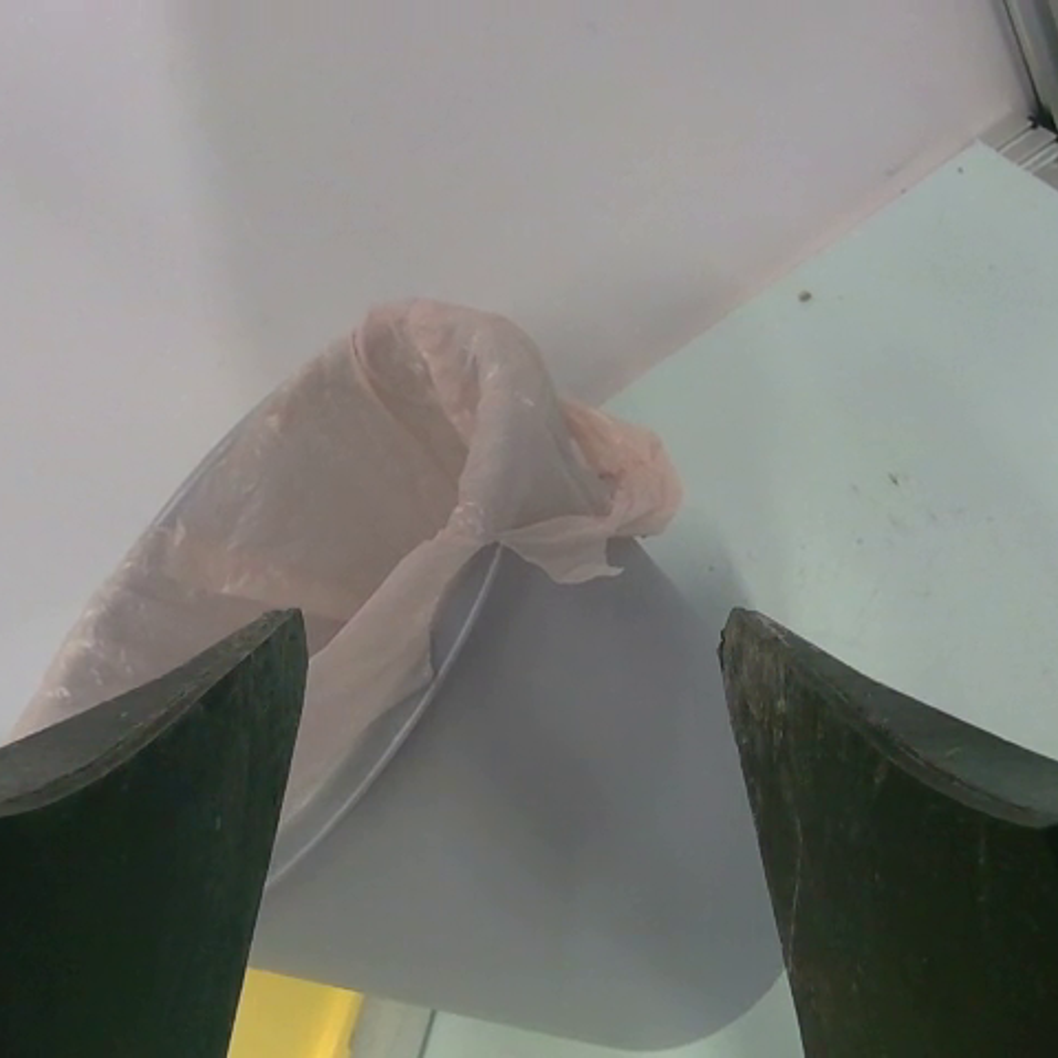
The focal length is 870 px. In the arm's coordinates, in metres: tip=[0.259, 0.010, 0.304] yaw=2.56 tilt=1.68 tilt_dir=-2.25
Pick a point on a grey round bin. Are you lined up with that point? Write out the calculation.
Grey round bin: pixel (532, 854)
Spot straight below the gripper: (1038, 1048)
Offset right in the picture ≈ -0.080 m
Offset up in the picture ≈ 0.027 m
Picture right, in the arm's axes = (cos(yaw), sin(yaw)) = (cos(2.56), sin(2.56)) = (-0.836, 0.549)
Picture up, in the arm's axes = (-sin(yaw), cos(yaw)) = (-0.549, -0.836)
Move = offset right * picture right + offset up * picture up = -0.080 * (-0.836, 0.549) + 0.027 * (-0.549, -0.836) = (0.052, -0.066) m
Target = tip + move = (0.259, 0.010) + (0.052, -0.066) = (0.311, -0.056) m
Distance to move = sqrt(0.052^2 + (-0.066)^2) = 0.084 m
Lined up (within 0.02 m)? 0.084 >= 0.02, so no
